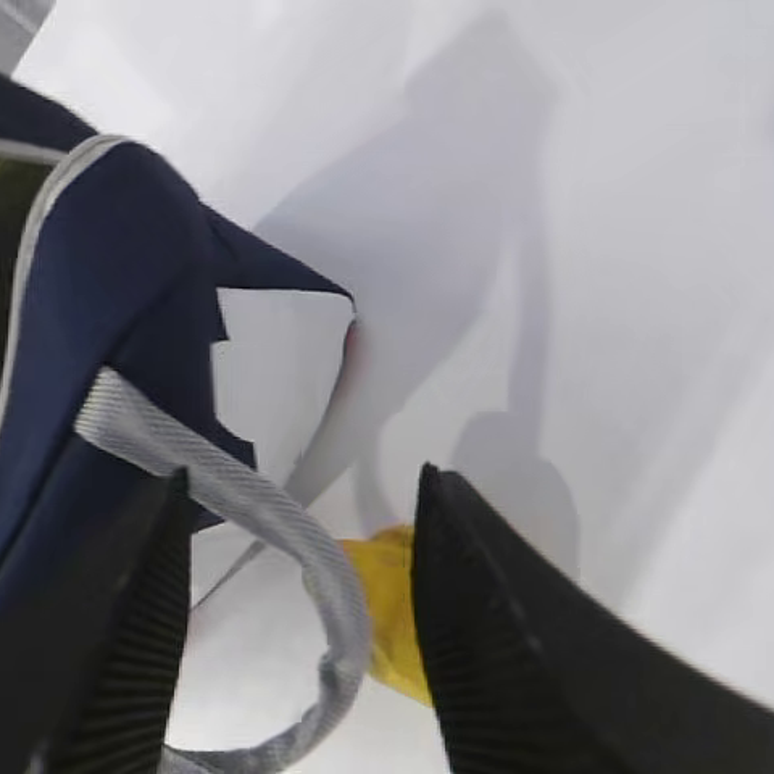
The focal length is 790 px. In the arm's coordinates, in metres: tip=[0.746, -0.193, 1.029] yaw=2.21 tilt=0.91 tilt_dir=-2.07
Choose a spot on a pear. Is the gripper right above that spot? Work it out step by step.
Pear: pixel (386, 607)
Spot straight below the gripper: (561, 608)
Gap right in the picture ~ -0.049 m
Gap up in the picture ~ -0.001 m
Picture right, in the arm's axes = (cos(yaw), sin(yaw)) = (cos(2.21), sin(2.21)) = (-0.597, 0.803)
Picture up, in the arm's axes = (-sin(yaw), cos(yaw)) = (-0.803, -0.597)
Move = gap right * picture right + gap up * picture up = -0.049 * (-0.597, 0.803) + (-0.001) * (-0.803, -0.597) = (0.030, -0.039) m
Target = tip + move = (0.746, -0.193) + (0.030, -0.039) = (0.776, -0.232) m
Distance to move = sqrt(0.030**2 + (-0.039)**2) = 0.049 m
Lined up (within 0.02 m)? 0.049 >= 0.02, so no
